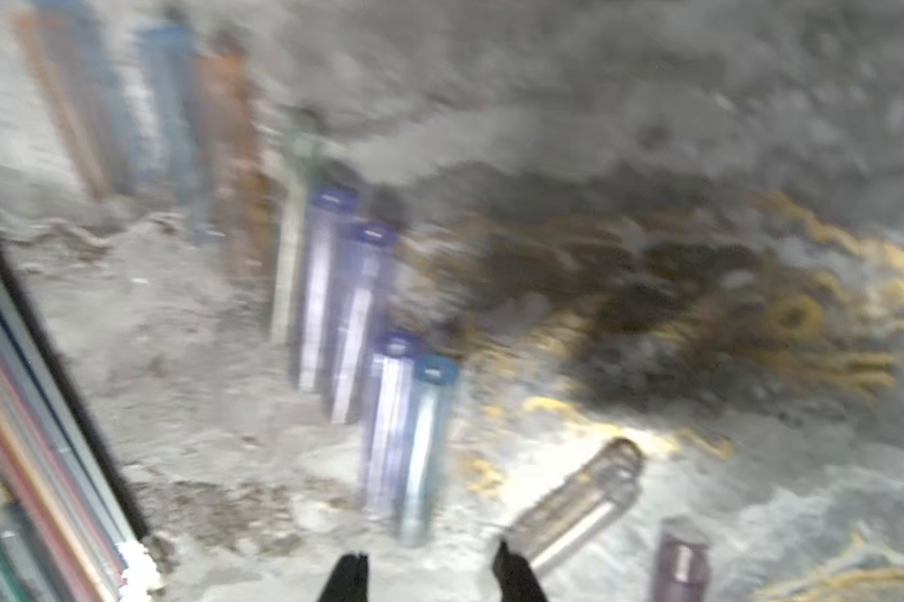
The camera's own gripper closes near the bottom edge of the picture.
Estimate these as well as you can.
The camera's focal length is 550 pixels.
Operator: From the fingertips, how would one move along the gripper's axes to arrive at the teal pencil located at [15, 596]? Give it in inches.
Robot: Left: 9.5 inches, down: 7.9 inches, forward: 5.4 inches
